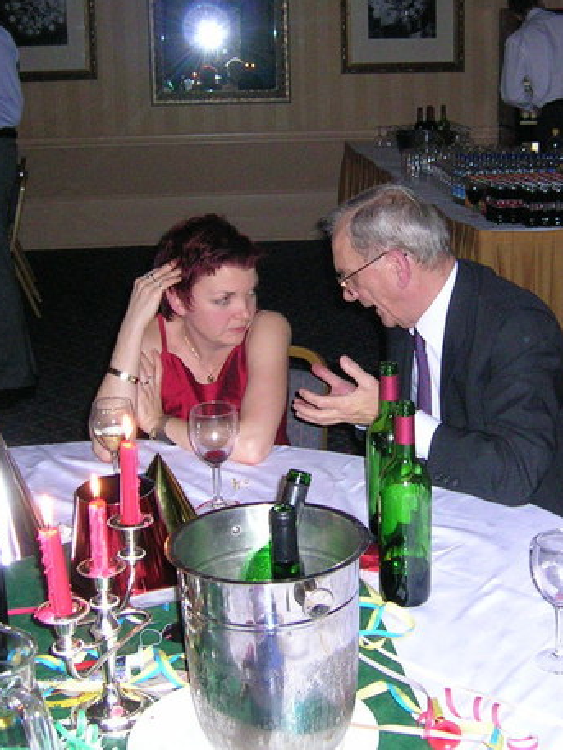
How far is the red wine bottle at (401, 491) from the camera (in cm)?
164.3
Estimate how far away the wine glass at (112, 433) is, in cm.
197.3
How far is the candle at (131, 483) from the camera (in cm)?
141.7
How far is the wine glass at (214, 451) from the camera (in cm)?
196.8
